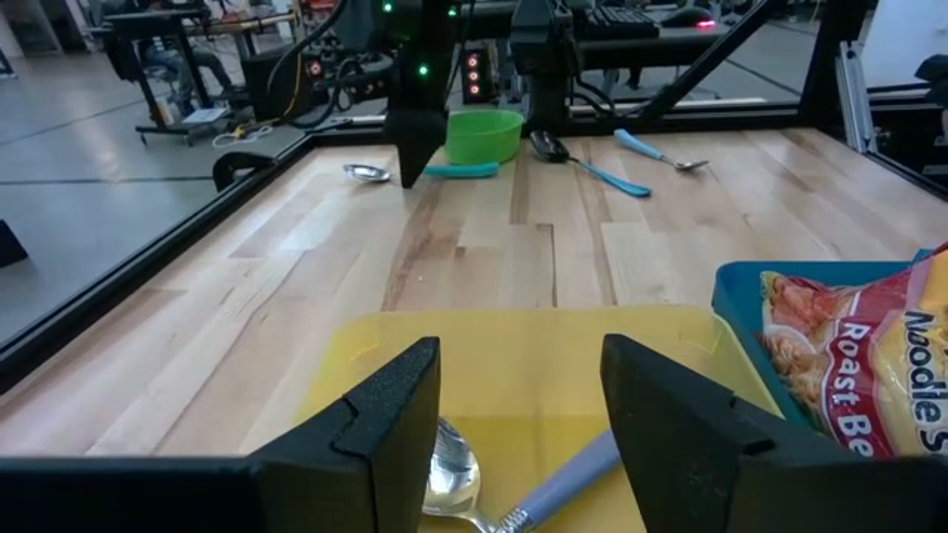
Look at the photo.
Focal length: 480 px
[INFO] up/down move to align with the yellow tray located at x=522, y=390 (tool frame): down: 101 millimeters
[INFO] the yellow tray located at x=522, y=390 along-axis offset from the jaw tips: 136 millimeters
